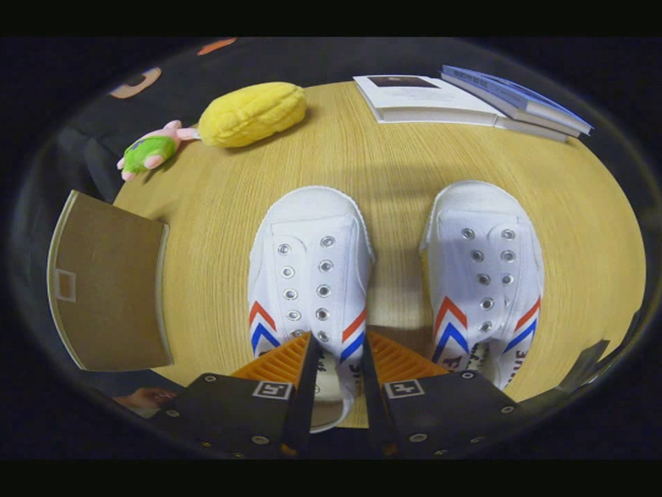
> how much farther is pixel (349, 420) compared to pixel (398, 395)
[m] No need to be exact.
0.08 meters
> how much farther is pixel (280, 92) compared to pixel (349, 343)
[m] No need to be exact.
0.08 meters
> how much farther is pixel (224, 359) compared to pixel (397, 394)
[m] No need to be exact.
0.13 meters
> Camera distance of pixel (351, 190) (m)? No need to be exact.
0.21 meters
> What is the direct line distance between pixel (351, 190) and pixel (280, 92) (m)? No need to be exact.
0.18 meters
